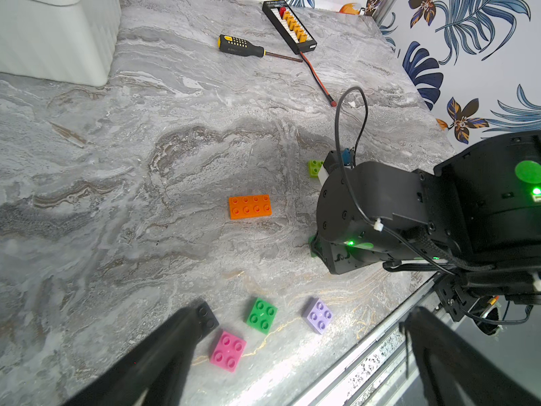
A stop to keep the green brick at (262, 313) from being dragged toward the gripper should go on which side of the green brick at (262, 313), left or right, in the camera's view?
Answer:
Right
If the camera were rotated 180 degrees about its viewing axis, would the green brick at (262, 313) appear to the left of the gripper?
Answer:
No
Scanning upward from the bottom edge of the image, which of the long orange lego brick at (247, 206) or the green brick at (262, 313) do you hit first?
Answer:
The green brick
